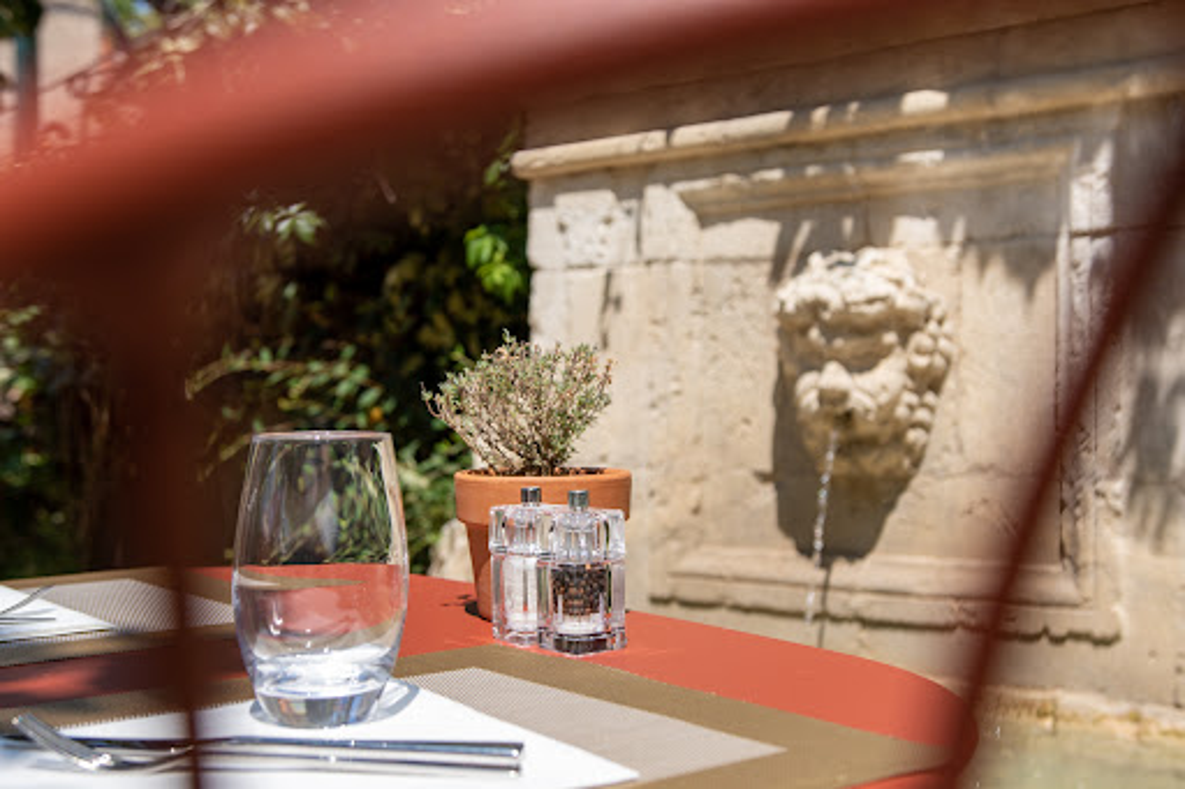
**Estimate the drinking glass's real width, not how big it looks in the image.
[A] 10 centimetres [B] 5 centimetres [C] 7 centimetres**
[C]

**For my lab report, what is the width of the dried flower sprig?
[A] 21 centimetres [B] 11 centimetres**
[B]

**How wide do my fingers need to spread to hold the terracotta flower pot?
[A] 7 centimetres [B] 16 centimetres [C] 10 centimetres [D] 5 centimetres**
[C]

**distance from the drinking glass @ [320, 574] to the terracotta flower pot @ [508, 493]?
[A] 22 centimetres [B] 68 centimetres [C] 39 centimetres**
[C]

**Which is at a greater distance from the camera, the terracotta flower pot or the drinking glass?
[A] the drinking glass [B] the terracotta flower pot**
[B]

**What is the longest measurement of the drinking glass?
[A] 12 centimetres [B] 20 centimetres**
[A]

